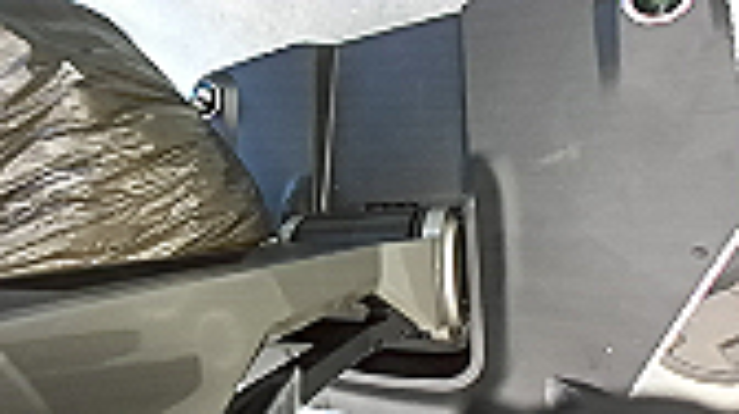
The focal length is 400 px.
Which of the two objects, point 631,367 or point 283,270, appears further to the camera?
point 631,367

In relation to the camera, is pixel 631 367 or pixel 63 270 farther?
pixel 631 367

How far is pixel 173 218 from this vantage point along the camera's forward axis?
0.235 m

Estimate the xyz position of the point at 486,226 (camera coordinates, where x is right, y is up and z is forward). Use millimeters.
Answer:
(112, -19, 379)

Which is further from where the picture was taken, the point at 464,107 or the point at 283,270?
the point at 464,107

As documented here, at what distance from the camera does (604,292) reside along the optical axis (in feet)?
1.129

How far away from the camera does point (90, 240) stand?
211 millimetres

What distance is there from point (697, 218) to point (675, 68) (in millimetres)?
126

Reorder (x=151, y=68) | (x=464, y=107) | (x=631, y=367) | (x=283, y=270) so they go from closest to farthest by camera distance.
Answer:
(x=283, y=270) → (x=151, y=68) → (x=631, y=367) → (x=464, y=107)

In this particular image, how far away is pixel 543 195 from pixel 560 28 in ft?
0.518

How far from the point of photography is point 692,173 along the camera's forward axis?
0.326 meters

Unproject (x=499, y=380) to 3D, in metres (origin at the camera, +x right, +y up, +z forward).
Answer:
(0.120, -0.160, 0.366)

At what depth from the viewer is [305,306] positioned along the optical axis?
20.4 centimetres

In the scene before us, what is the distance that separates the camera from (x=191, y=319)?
0.492ft

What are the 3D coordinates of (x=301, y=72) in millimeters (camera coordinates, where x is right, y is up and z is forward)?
(-87, 174, 514)

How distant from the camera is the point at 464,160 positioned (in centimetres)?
40.5

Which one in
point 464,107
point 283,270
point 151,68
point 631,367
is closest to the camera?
point 283,270

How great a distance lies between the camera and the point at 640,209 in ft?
1.116

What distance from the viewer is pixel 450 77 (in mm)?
430

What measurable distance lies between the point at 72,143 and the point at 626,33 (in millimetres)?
424

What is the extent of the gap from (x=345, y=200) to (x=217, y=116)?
0.220m

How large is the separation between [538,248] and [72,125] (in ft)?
1.171

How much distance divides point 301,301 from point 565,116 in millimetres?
301
